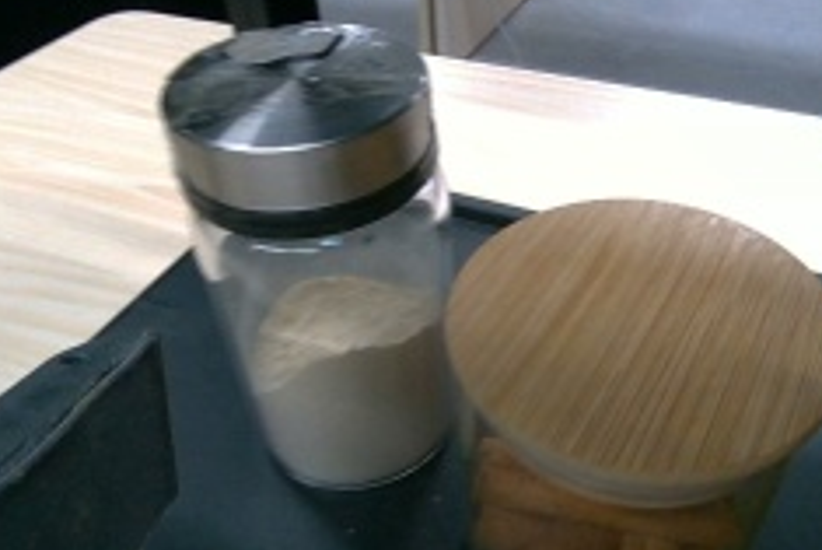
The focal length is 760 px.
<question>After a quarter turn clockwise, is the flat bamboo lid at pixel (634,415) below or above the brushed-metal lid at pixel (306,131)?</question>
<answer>below</answer>
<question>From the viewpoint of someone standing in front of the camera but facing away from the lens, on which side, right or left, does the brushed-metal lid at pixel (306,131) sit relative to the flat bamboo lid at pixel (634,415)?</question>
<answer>left</answer>
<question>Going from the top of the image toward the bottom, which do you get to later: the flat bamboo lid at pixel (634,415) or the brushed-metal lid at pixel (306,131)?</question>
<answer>the flat bamboo lid</answer>
